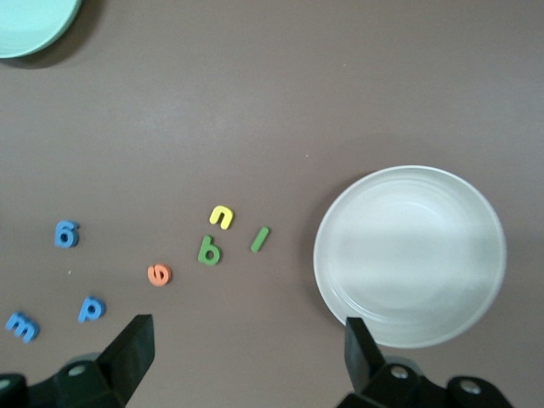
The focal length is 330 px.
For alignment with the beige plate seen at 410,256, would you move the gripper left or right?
Right.
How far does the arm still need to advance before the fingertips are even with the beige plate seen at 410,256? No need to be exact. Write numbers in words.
Two hundred three millimetres.
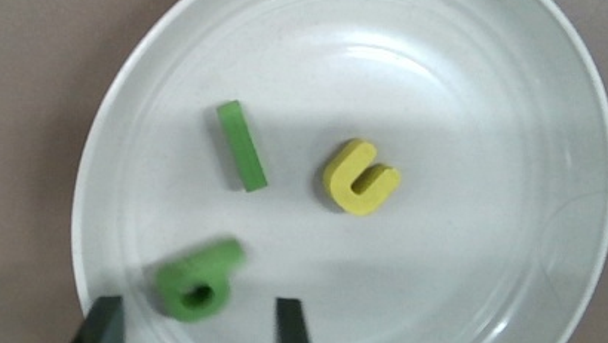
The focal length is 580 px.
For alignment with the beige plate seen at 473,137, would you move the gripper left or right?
Right.
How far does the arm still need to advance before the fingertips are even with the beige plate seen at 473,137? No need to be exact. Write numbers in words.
Sixty-three millimetres.
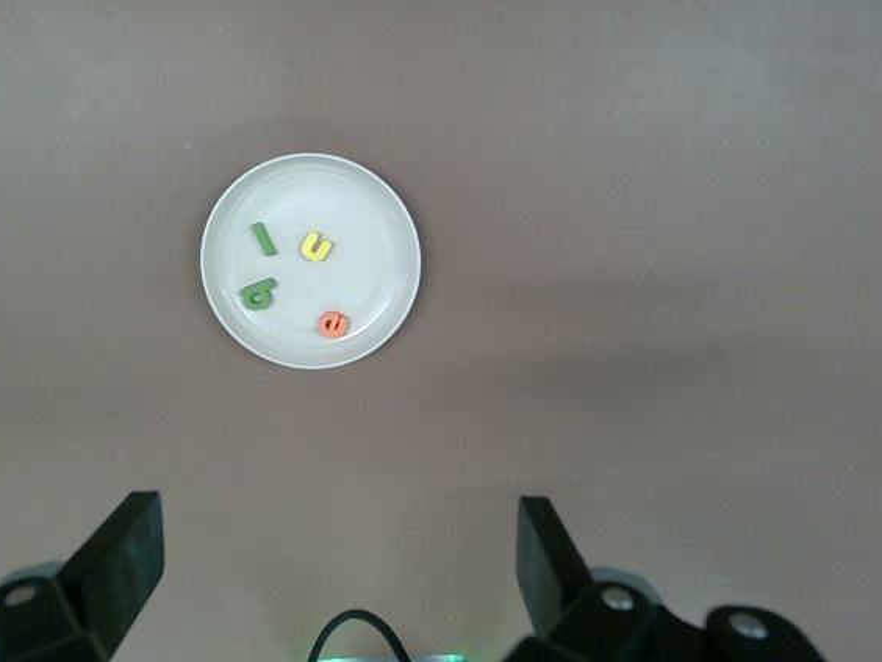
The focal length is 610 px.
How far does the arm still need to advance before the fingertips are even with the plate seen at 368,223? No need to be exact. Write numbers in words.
Four hundred nine millimetres.
